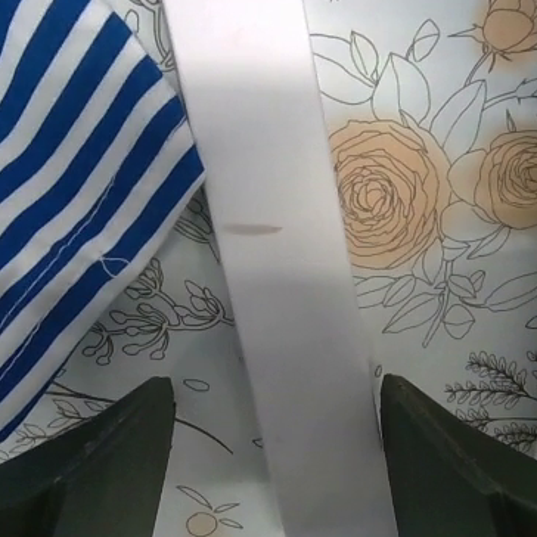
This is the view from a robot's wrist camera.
**Splitting the image down the middle and listing items per half, on which half's list, left or right, does the broad-striped garment at pixel (3,161) not appear?**
Right

**Cutting the print down the middle and keeping only the right piece, would you still have most of the broad-striped garment at pixel (3,161)?**
No

